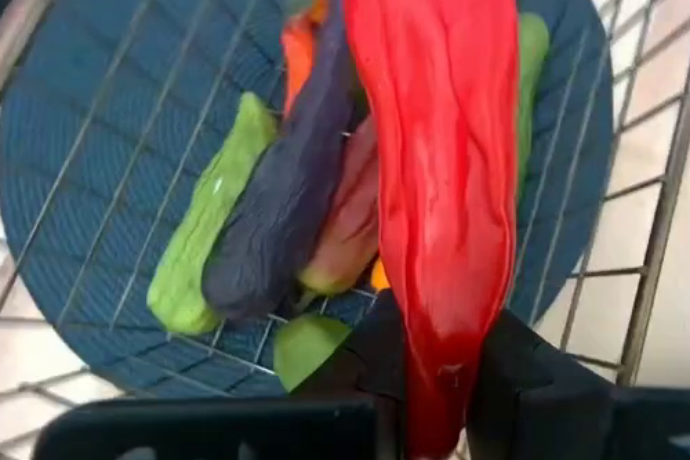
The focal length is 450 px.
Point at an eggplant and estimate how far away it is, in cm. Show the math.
Location: (265, 242)
Opposite edges: (268, 148), (337, 182)
Apparent size = sqrt((337 - 268)^2 + (182 - 148)^2) = 77 px
Physical size ≈ 3.5 cm
Depth = focal length * physical size / apparent size = 450 * 3.5 / 77 = 20.5 cm
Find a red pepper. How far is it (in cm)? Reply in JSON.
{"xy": [431, 33], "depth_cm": 8.0}
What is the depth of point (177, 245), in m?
0.225
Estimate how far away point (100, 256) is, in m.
0.265
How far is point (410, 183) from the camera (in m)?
0.083
